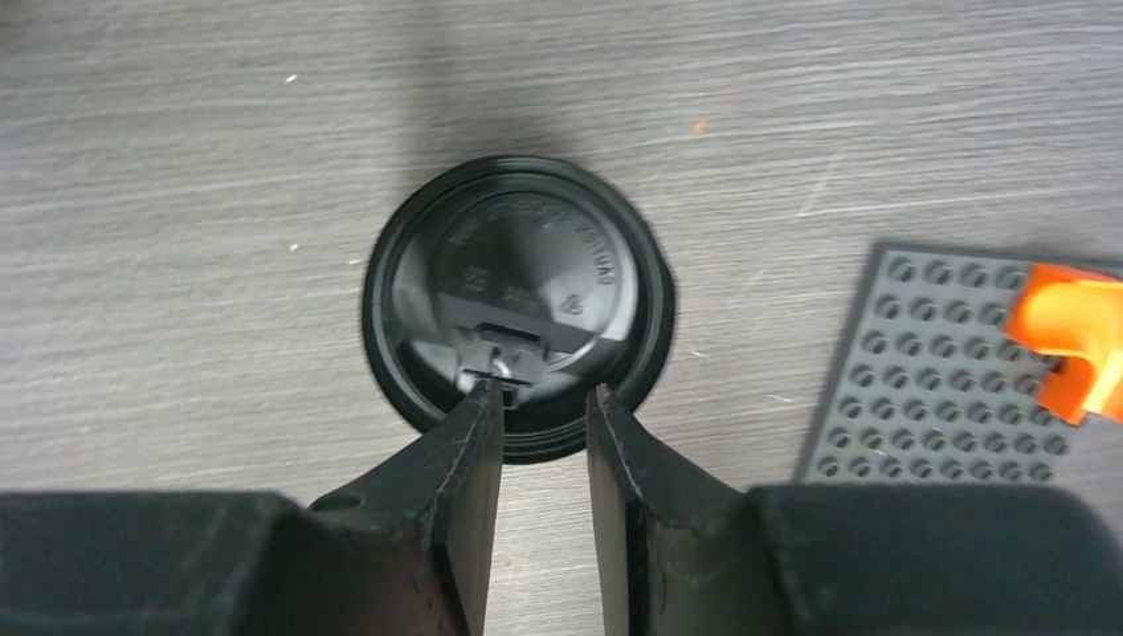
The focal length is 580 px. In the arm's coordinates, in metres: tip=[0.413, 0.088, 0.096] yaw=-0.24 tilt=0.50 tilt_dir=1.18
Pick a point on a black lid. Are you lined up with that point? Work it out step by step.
Black lid: at (521, 290)
Spot straight below the gripper: (536, 351)
Gap right in the image ≈ -0.004 m
Gap up in the image ≈ 0.017 m
Image right, in the arm's axes = (cos(yaw), sin(yaw)) = (cos(-0.24), sin(-0.24)) = (0.971, -0.238)
Image up, in the arm's axes = (-sin(yaw), cos(yaw)) = (0.238, 0.971)
Move = gap right * image right + gap up * image up = -0.004 * (0.971, -0.238) + 0.017 * (0.238, 0.971) = (0.000, 0.017) m
New position = tip + move = (0.413, 0.088) + (0.000, 0.017) = (0.413, 0.105) m
Distance to move = sqrt(0.000^2 + 0.017^2) = 0.017 m
Lined up (within 0.02 m)? 0.017 < 0.02, so yes
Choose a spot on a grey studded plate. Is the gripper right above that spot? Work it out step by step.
Grey studded plate: at (930, 418)
Spot straight below the gripper: (536, 351)
Gap right in the image ≈ 0.181 m
Gap up in the image ≈ -0.064 m
Image right, in the arm's axes = (cos(yaw), sin(yaw)) = (cos(-0.24), sin(-0.24)) = (0.971, -0.238)
Image up, in the arm's axes = (-sin(yaw), cos(yaw)) = (0.238, 0.971)
Move = gap right * image right + gap up * image up = 0.181 * (0.971, -0.238) + (-0.064) * (0.238, 0.971) = (0.161, -0.105) m
New position = tip + move = (0.413, 0.088) + (0.161, -0.105) = (0.574, -0.017) m
Distance to move = sqrt(0.161^2 + (-0.105)^2) = 0.192 m
Lined up (within 0.02 m)? 0.192 >= 0.02, so no
